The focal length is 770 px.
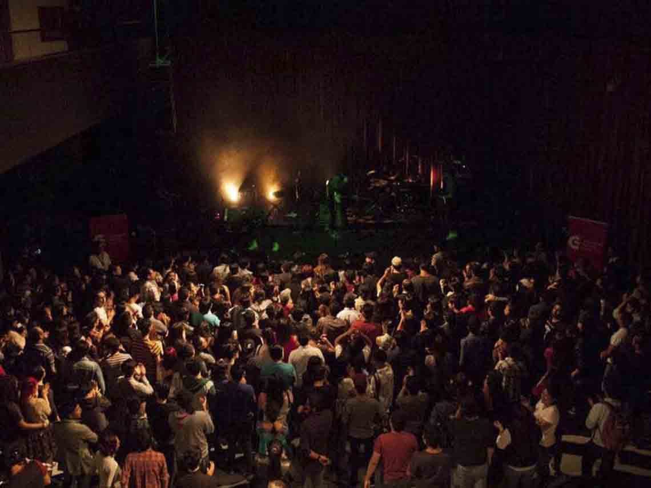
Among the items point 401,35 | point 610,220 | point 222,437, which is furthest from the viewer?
point 401,35

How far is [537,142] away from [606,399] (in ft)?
34.5

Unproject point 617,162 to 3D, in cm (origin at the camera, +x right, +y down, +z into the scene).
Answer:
(534, -150, 1414)

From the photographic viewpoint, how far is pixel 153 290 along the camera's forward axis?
1070cm

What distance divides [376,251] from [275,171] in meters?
4.25

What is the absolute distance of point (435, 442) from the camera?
613 cm

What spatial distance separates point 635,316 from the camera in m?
9.00

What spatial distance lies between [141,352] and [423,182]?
430 inches

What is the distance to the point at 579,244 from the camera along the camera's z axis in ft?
44.1

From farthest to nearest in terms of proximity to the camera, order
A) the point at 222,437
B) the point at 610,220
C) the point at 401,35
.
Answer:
the point at 401,35, the point at 610,220, the point at 222,437

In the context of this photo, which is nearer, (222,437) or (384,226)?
(222,437)

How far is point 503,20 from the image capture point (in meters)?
16.0

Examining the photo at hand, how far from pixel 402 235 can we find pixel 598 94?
4671mm

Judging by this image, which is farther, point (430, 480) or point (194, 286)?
point (194, 286)

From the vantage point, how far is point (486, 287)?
35.7 feet

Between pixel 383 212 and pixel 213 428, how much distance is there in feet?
34.4

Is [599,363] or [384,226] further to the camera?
[384,226]

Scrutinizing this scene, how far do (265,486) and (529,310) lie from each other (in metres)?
4.11

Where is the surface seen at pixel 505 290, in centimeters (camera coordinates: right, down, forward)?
(234, 61, 1009)

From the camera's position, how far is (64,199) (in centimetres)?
1661

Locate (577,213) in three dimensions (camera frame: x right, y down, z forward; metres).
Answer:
(5.06, -0.61, 15.57)

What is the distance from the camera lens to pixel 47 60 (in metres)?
12.4

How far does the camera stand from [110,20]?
1573 cm
